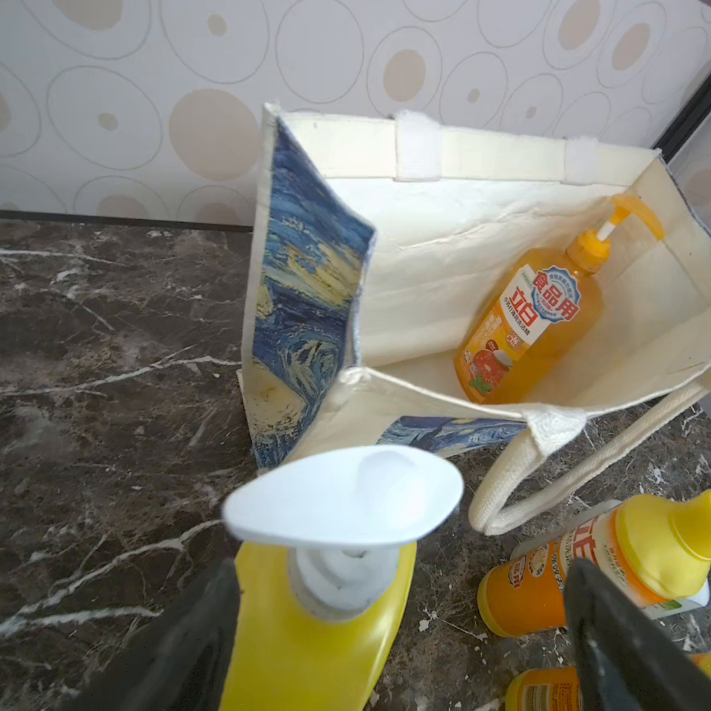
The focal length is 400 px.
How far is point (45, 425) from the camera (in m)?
0.34
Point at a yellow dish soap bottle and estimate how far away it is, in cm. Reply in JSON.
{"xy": [332, 519], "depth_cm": 8.8}
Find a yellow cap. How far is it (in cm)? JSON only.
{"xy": [672, 537], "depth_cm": 21.7}
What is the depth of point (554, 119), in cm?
64.7
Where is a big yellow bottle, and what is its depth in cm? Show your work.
Pixel: (545, 302)
Edge pixels: (464, 390), (640, 200)
Size in the image = sqrt((640 - 464)^2 + (390 - 200)^2) = 259 px
True size ≈ 26.4 cm
Distance from the camera = focal length * true size / size in the image = 400 * 26.4 / 259 = 40.8 cm
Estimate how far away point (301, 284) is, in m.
0.24
